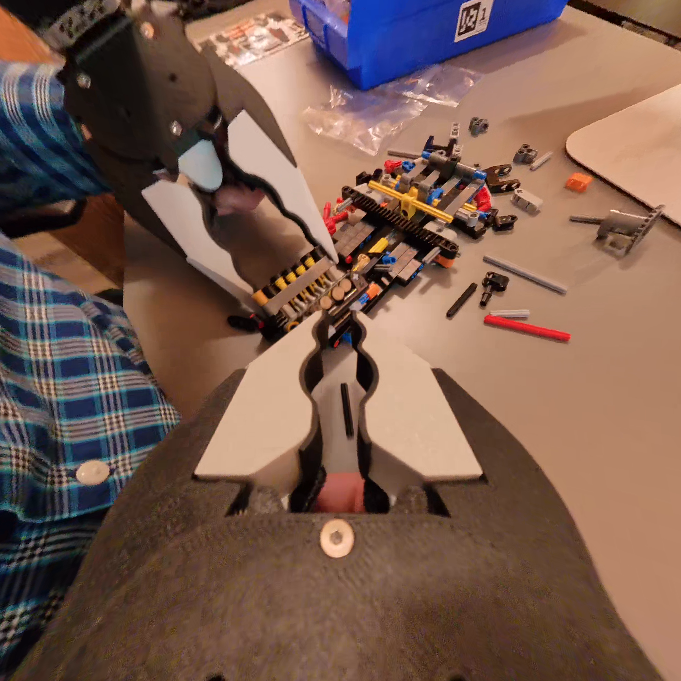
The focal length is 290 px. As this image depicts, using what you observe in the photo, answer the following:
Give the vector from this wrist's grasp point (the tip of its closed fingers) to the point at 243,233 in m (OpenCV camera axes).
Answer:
(-0.087, -0.080, 0.103)

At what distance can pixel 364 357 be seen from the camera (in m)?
0.103

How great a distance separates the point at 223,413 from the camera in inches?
3.06

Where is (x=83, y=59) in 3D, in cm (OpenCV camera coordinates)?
(-12.8, -13.9, 14.2)

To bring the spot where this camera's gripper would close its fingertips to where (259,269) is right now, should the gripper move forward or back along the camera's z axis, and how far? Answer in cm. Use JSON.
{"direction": "forward", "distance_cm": 8.2}

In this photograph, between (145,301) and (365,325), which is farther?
(145,301)

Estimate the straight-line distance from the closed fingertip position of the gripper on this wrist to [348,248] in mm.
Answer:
82

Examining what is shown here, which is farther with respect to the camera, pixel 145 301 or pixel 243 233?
pixel 243 233

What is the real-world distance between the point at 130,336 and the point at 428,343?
0.217 meters

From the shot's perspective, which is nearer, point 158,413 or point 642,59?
point 158,413

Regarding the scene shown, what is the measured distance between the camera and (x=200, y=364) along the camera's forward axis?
201 mm

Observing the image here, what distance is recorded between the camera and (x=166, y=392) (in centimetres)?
19.4

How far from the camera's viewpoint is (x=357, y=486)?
0.502 feet

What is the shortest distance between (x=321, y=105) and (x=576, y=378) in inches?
14.54

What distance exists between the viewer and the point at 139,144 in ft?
0.510

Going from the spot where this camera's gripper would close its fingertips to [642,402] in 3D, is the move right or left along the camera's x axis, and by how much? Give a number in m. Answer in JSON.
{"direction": "right", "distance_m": 0.161}

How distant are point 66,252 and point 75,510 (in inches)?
74.19

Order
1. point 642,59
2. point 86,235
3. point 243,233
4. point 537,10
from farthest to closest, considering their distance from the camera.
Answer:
point 86,235
point 537,10
point 642,59
point 243,233

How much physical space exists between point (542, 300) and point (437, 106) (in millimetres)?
253

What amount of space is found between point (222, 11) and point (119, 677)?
848mm

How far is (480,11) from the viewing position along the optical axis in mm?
310

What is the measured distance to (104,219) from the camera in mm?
578

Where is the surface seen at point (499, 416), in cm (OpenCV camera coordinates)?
(8.9, 4.3, 15.9)

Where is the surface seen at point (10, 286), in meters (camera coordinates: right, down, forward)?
(-0.171, -0.028, 0.148)

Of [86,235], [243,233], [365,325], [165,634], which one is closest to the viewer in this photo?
[165,634]

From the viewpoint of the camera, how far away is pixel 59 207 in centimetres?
28.0
